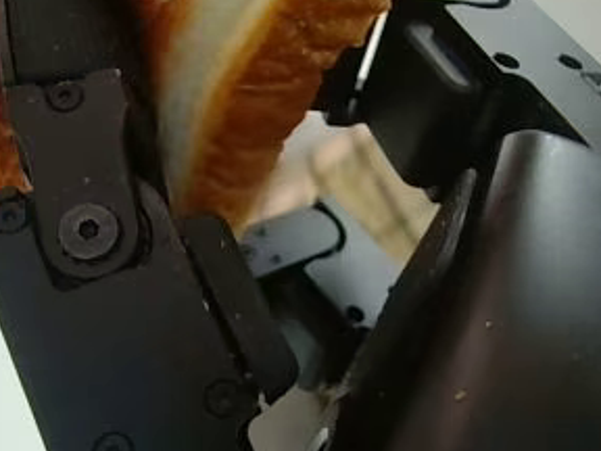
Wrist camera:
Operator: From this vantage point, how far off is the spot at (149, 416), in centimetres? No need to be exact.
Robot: 7 cm from the camera.
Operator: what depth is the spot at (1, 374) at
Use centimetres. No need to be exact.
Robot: I'd say 39 cm.
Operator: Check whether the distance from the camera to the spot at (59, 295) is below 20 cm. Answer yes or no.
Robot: yes
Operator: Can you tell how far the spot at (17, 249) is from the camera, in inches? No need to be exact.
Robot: That's 3 in.
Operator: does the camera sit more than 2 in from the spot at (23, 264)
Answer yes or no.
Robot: yes
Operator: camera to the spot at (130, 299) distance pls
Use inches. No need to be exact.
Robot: The camera is 3 in from the spot at (130, 299).
